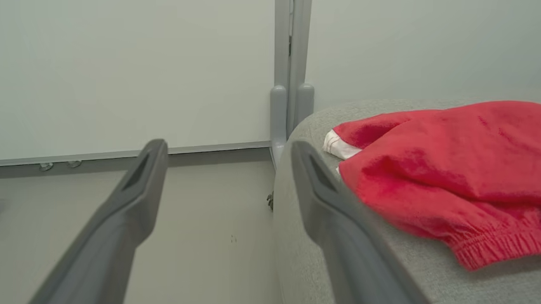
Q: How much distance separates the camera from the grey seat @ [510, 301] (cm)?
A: 21.8 centimetres
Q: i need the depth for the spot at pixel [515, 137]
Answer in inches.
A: 10.2 inches
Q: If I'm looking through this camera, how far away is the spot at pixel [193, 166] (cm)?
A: 86.5 centimetres
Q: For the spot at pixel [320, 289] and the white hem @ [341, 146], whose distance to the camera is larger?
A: the white hem @ [341, 146]
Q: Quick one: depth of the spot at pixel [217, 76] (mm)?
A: 713 millimetres
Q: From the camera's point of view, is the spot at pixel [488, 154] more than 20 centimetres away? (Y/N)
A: Y
